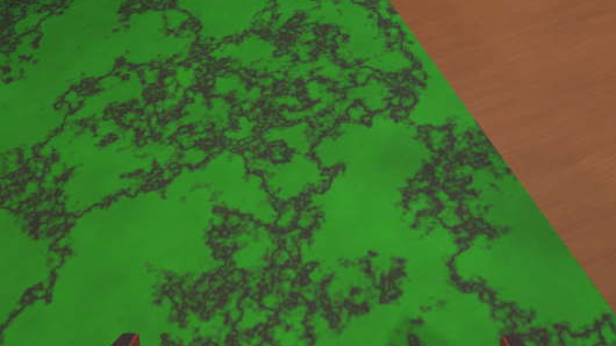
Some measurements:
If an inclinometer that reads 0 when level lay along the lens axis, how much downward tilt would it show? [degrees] 53 degrees.
